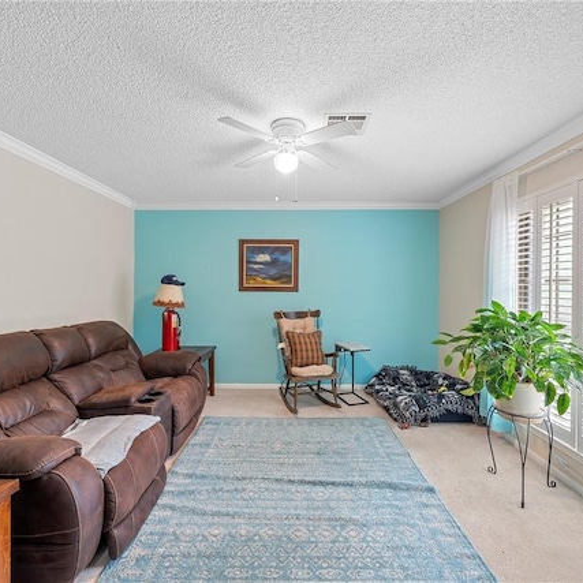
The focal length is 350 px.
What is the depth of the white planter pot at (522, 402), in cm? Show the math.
Endpoints: (494, 400), (544, 399)
True size ≈ 31.9 cm
Apparent size = sqrt((544 - 494)^2 + (400 - 399)^2) = 50 px
Depth = focal length * true size / apparent size = 350 * 31.9 / 50 = 223.3 cm
